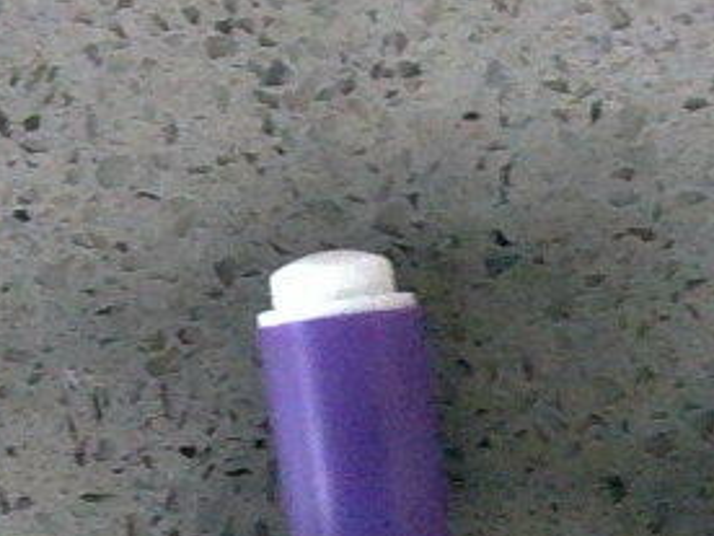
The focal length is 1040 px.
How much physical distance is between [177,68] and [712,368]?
0.062m

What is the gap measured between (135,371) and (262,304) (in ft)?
0.049

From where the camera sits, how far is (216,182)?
0.107 meters

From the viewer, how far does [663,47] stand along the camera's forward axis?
0.106 metres

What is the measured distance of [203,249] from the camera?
107mm

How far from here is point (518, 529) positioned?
103 mm

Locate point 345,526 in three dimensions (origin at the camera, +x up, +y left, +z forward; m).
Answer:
(-0.024, 0.001, 0.092)

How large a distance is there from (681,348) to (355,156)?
38mm

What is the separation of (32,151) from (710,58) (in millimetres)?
69

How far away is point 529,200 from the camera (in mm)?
105

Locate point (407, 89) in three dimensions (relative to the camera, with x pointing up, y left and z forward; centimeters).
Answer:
(1.8, -0.5, 10.7)

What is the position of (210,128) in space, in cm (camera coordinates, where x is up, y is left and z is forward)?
(1.4, 1.5, 10.7)

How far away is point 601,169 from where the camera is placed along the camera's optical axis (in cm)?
10.5

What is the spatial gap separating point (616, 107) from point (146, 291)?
51mm

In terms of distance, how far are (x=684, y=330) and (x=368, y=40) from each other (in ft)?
0.140

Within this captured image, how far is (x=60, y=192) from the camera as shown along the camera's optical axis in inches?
4.24

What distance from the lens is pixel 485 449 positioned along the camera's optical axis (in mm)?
104

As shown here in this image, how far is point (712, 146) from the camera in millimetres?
105
